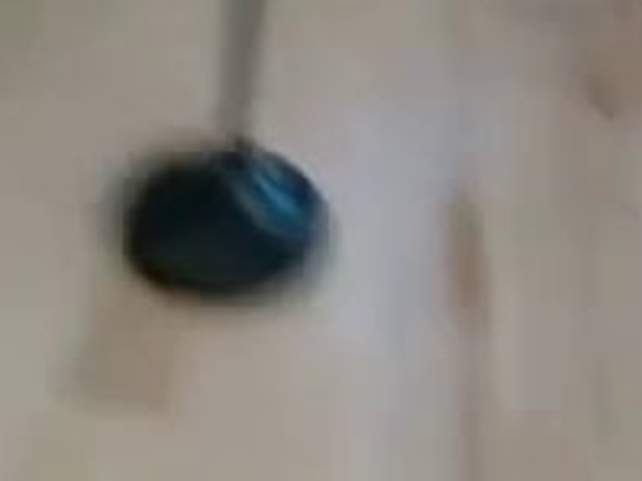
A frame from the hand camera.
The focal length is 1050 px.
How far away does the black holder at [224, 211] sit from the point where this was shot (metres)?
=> 0.325 m
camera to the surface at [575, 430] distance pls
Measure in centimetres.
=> 30.9 cm
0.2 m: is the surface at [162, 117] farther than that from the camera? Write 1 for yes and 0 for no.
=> 1
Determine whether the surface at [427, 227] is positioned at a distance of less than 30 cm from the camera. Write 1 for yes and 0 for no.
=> 0
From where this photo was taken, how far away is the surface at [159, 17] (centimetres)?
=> 42.2 cm
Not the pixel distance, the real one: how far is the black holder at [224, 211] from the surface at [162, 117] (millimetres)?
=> 71 mm
